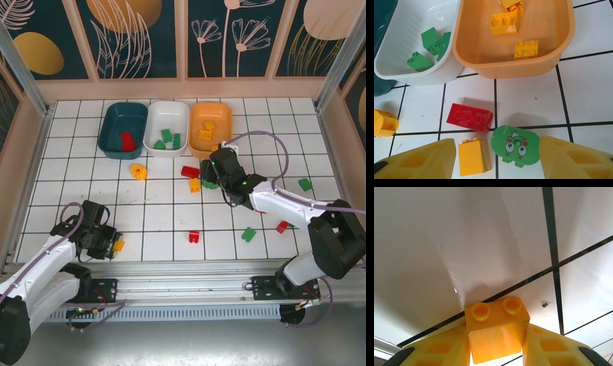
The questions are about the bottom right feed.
distance between point (495, 267) and the yellow lego at (495, 330) ... 32 mm
depth reading for point (446, 271) ... 61 mm
depth of point (495, 267) ... 67 mm
